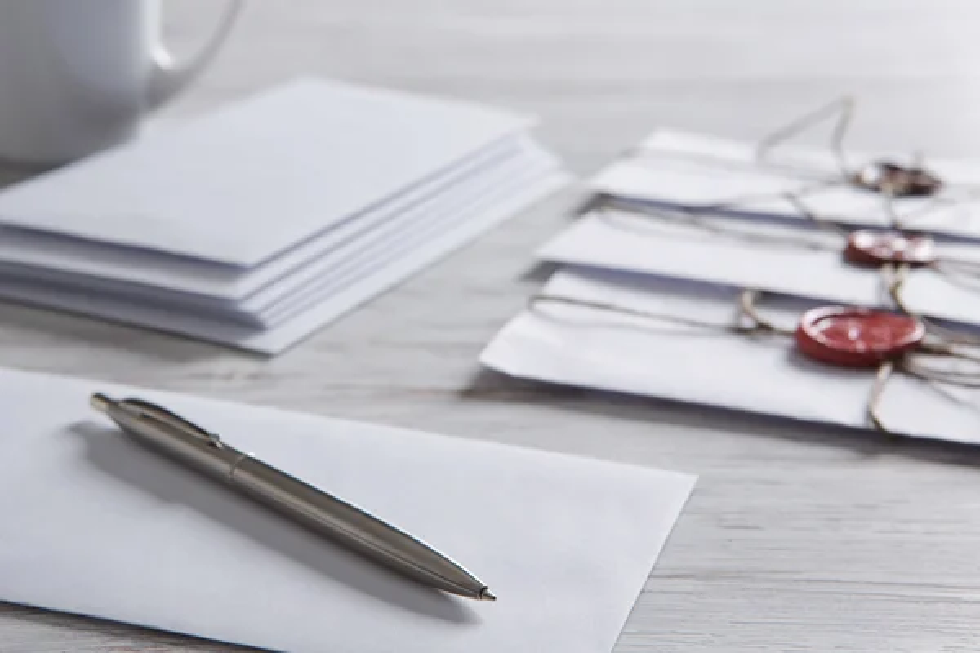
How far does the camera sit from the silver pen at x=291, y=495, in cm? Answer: 58.2 cm
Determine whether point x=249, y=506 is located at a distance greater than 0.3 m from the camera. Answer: Yes
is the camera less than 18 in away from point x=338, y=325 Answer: No
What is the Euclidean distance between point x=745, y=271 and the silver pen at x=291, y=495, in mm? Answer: 222 mm
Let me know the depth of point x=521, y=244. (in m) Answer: 0.804 m
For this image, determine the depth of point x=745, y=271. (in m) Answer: 0.751 m
